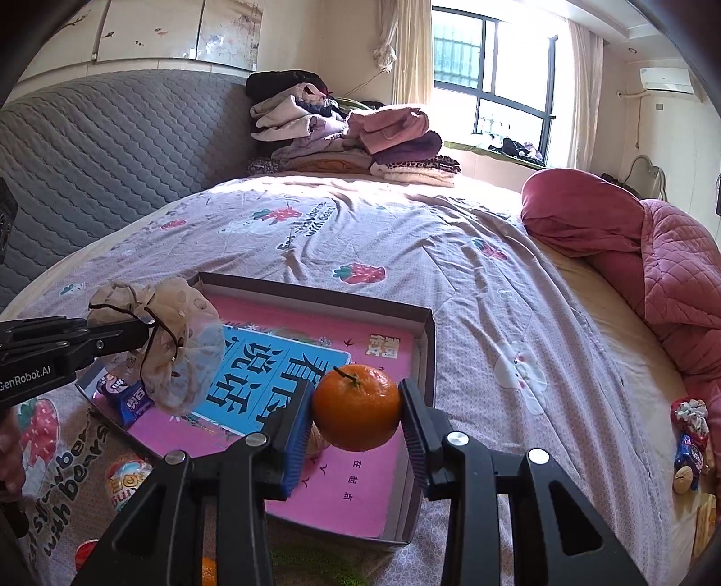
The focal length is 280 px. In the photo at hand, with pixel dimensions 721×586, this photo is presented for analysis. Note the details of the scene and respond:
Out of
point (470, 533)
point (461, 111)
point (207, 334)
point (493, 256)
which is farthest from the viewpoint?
point (461, 111)

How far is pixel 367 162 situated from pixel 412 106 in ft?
1.082

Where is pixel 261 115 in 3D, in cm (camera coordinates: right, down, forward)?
(-47.7, -98.7, 104.2)

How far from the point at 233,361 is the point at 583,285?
0.623 meters

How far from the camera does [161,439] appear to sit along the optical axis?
0.162 metres

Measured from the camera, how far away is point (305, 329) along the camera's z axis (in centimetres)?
28.6

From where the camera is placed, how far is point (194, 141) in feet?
2.588

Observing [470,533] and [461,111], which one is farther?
[461,111]

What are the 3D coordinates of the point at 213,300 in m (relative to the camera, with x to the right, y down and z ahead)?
(-0.183, -0.019, 0.317)

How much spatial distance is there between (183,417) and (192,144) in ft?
3.557

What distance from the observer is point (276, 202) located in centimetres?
63.4

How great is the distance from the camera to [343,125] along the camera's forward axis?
1159 mm

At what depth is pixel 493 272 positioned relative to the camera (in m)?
0.408

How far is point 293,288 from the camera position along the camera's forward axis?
30.7 centimetres

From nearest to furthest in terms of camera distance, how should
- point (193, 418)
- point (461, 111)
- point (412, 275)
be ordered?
point (193, 418) < point (412, 275) < point (461, 111)

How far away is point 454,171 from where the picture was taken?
1.030 m

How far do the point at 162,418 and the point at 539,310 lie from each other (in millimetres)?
464

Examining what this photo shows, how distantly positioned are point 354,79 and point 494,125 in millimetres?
1688

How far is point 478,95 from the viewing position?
7.193 ft

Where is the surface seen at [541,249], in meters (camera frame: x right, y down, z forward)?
(0.444, -0.160, 0.547)

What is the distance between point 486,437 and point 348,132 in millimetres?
1311

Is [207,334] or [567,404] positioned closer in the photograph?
[207,334]
